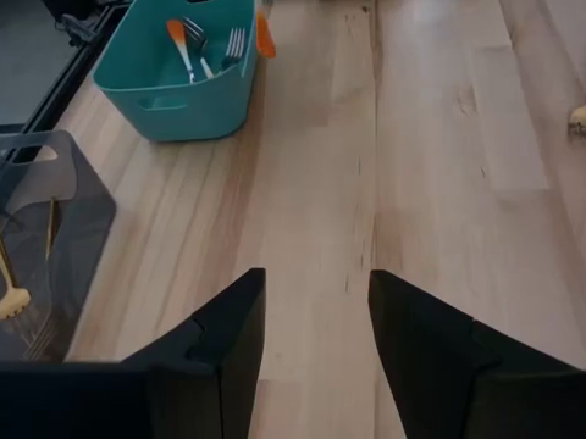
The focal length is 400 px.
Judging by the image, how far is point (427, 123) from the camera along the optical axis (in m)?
0.37

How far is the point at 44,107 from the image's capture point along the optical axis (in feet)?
1.58

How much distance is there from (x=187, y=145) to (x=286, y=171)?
11.8 centimetres

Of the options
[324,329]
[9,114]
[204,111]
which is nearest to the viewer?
[324,329]

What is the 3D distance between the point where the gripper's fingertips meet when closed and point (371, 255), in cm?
20.0

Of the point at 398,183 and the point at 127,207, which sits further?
the point at 127,207

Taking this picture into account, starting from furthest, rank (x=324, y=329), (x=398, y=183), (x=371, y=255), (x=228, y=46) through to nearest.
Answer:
1. (x=228, y=46)
2. (x=398, y=183)
3. (x=371, y=255)
4. (x=324, y=329)

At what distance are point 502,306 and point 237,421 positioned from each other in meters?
0.24

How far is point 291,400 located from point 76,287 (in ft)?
0.66

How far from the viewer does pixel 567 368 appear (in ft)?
0.19

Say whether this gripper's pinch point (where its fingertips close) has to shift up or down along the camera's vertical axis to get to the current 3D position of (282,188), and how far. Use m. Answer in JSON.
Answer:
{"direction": "up", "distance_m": 0.048}

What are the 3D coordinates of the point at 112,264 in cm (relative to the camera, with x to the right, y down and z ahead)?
(-15.8, 3.9, 34.3)

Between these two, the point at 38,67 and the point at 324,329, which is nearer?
the point at 324,329

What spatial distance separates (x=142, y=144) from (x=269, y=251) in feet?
0.69

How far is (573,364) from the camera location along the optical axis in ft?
0.78

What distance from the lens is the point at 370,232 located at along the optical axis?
314 mm

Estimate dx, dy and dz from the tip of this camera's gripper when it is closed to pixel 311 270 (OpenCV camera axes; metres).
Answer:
(0.006, 0.019, 0.195)

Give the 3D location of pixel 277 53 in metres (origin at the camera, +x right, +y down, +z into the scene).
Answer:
(-0.019, -0.202, 0.479)

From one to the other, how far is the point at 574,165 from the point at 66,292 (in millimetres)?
419

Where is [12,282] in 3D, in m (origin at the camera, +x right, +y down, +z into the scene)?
(-0.221, 0.049, 0.305)

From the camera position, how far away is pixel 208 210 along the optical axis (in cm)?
35.8

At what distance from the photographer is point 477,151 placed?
339 mm

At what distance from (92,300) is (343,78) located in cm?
32.9

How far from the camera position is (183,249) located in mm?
337

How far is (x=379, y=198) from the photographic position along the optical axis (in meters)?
0.33

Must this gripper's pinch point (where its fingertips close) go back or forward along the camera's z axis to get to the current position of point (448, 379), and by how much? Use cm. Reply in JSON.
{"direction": "back", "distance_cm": 4.3}

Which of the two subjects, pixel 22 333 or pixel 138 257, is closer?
pixel 22 333
